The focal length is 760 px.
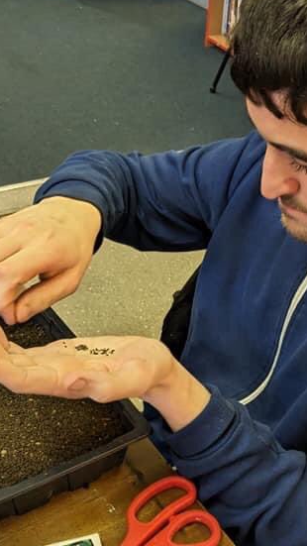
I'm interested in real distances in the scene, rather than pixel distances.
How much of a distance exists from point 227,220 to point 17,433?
40 cm

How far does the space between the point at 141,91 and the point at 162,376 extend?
269 cm

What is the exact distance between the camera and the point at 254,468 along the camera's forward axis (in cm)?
68

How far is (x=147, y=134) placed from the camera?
2.88m

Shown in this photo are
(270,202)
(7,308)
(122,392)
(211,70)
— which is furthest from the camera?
(211,70)

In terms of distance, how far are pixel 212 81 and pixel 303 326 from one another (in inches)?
105

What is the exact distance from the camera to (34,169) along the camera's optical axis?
2.65 metres

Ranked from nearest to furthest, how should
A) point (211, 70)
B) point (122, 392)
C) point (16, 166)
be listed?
point (122, 392) < point (16, 166) < point (211, 70)

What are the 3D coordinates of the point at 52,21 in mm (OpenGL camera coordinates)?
(-498, 1248, -3819)

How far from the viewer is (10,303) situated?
0.79 meters

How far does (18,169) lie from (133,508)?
209cm

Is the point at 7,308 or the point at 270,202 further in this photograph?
the point at 270,202

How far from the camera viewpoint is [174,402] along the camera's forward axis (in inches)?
26.4

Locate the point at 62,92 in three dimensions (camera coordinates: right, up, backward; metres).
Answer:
(-0.37, 0.74, -3.17)

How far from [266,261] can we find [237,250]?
55 mm

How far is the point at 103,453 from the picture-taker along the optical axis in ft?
2.26

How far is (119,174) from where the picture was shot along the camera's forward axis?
1037mm

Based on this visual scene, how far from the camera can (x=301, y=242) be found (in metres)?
0.88

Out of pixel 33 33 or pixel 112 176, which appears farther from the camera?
pixel 33 33

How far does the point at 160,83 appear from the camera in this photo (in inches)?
130

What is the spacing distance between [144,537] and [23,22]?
351cm

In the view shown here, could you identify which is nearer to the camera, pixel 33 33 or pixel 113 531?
pixel 113 531

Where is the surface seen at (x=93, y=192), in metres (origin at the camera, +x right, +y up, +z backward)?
(-0.08, 0.10, -0.96)
